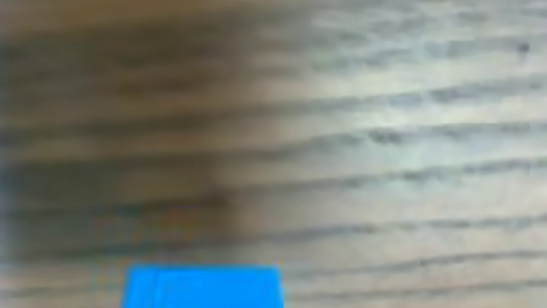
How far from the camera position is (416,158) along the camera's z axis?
0.369 ft

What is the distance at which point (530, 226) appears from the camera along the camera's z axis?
4.85 inches

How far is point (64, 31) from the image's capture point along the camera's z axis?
9.3 centimetres

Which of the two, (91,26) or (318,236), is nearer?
(91,26)

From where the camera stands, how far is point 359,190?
11.4 cm

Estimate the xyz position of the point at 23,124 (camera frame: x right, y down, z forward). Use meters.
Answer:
(-0.046, -0.006, 0.098)

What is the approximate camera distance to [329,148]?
0.358 ft

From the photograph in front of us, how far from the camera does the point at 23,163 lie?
0.332 ft

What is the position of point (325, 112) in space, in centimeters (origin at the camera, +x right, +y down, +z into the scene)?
(0.9, -0.8, 10.6)

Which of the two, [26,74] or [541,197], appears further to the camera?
[541,197]

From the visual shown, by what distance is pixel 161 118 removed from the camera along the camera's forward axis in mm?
102

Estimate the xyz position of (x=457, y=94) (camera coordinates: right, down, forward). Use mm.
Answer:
(33, -11, 108)

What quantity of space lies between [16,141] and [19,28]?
21 millimetres

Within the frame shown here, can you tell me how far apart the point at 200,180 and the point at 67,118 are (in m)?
0.03

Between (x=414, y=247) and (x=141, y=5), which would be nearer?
(x=141, y=5)

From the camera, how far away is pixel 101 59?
3.77 inches

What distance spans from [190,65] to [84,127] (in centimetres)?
2.3

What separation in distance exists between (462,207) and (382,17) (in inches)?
1.71

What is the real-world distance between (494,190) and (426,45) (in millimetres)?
35

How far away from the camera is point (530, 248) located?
0.13 meters

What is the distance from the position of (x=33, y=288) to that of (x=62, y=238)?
1.5cm
